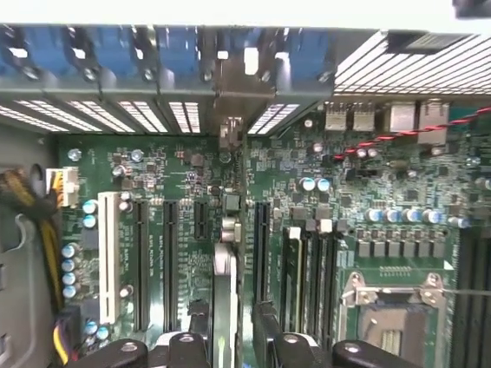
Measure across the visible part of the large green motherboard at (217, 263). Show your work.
Physical span ≈ 26.6 cm
Endpoints: (75, 277), (457, 240)
Span in pixels = sqrt((457 - 75)^2 + (277 - 240)^2) = 384 px
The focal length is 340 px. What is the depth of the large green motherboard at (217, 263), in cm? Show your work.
Distance = focal length * physical span / span in pixels = 340 * 26.6 / 384 = 23.6 cm
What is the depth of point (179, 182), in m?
0.23
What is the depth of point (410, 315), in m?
0.24
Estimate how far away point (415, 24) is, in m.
0.08
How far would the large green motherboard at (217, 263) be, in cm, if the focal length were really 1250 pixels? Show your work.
Distance = focal length * physical span / span in pixels = 1250 * 26.6 / 384 = 86.6 cm
